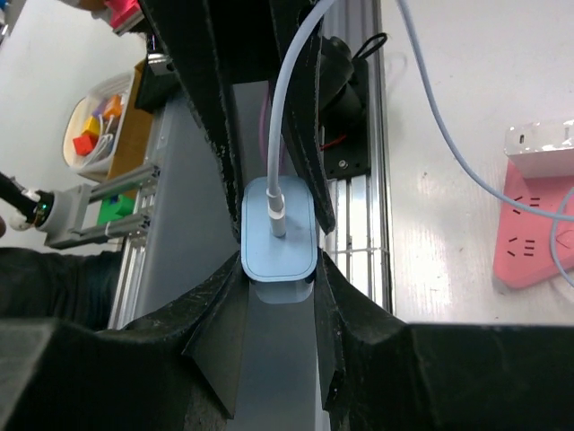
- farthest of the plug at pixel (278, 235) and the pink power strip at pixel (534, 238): The pink power strip.
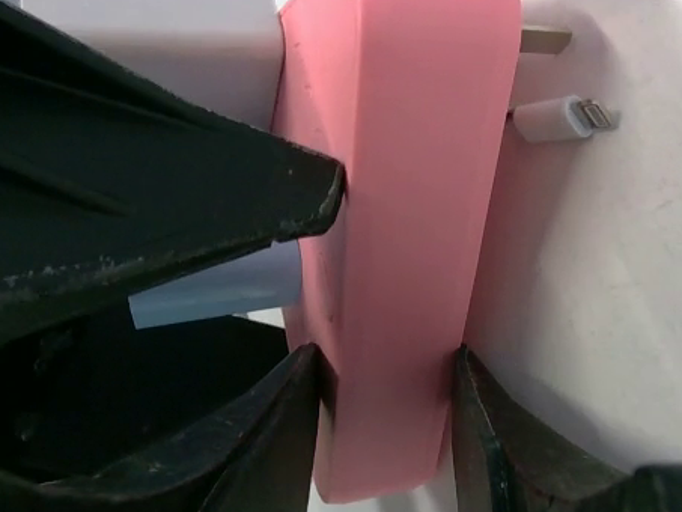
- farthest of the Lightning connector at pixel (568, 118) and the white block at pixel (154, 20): The white block.
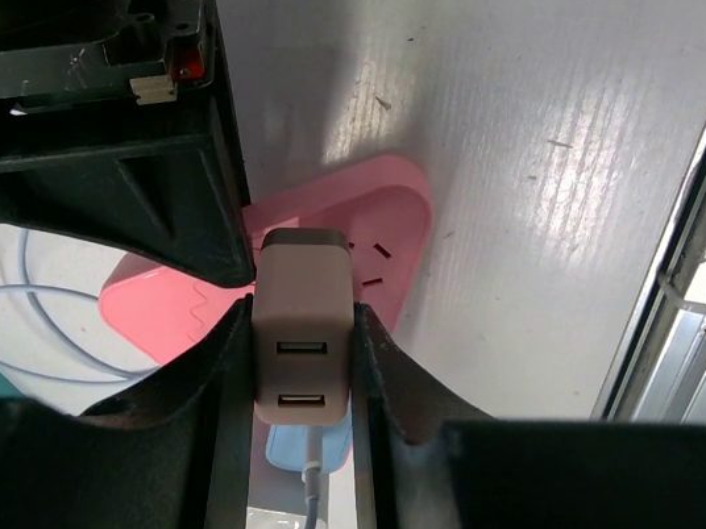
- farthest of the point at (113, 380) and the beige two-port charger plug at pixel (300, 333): The point at (113, 380).
